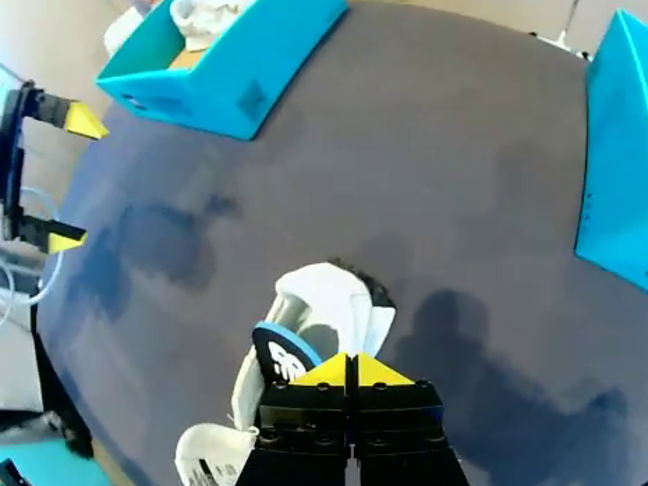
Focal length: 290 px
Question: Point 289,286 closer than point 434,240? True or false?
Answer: true

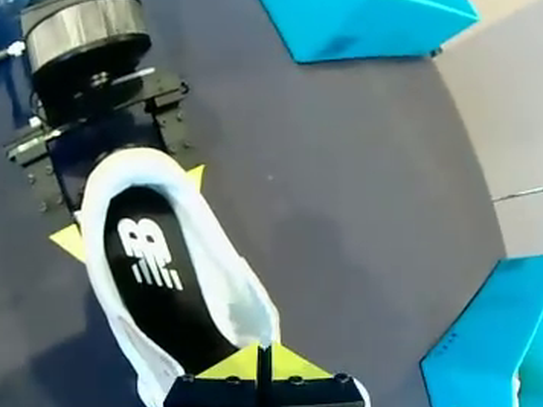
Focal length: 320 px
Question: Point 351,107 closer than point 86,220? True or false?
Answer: false

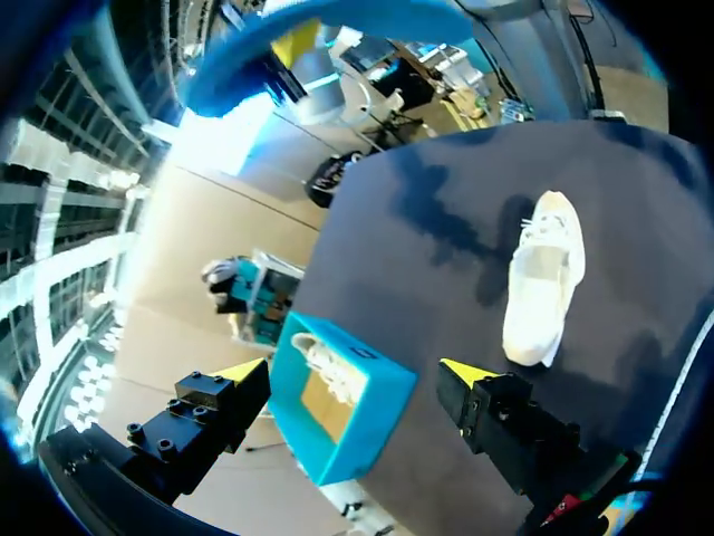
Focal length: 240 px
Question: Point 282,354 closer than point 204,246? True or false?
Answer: true

